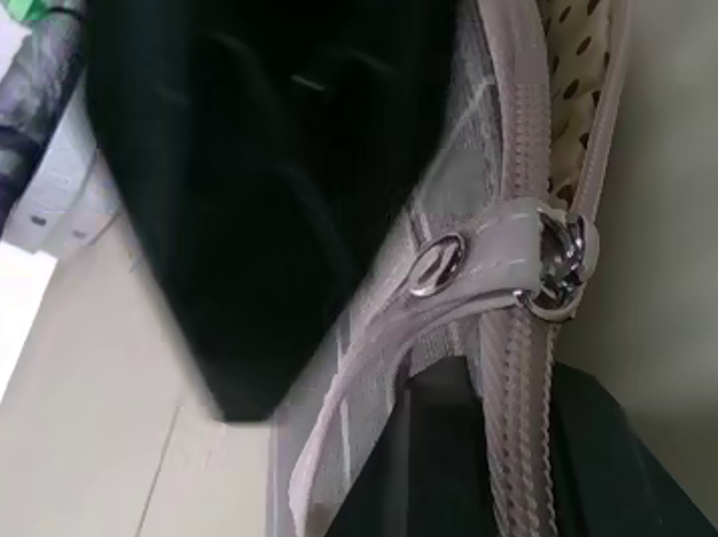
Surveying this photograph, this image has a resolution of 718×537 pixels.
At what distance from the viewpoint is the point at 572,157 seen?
0.309ft

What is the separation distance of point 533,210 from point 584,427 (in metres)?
0.023

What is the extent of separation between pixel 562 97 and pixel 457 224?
25mm

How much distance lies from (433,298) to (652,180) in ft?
0.217

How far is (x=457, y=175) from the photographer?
9.1 centimetres

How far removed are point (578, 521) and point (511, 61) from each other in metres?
0.054

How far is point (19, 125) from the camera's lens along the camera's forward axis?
549 millimetres

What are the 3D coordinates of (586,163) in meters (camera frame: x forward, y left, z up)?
(0.092, -0.027, 0.012)

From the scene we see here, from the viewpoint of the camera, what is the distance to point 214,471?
0.245m

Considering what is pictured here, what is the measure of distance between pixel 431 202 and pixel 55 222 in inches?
19.53

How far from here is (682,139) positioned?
129 millimetres

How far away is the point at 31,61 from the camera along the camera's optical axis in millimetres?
582

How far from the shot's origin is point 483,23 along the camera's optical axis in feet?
0.305

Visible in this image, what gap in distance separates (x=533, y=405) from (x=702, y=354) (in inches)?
1.89

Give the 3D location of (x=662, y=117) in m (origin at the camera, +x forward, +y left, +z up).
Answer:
(0.136, -0.053, 0.026)

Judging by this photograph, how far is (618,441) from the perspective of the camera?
2.78 inches

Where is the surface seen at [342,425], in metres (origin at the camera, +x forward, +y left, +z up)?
(0.096, 0.002, -0.019)

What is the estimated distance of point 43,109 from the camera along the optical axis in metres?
0.562
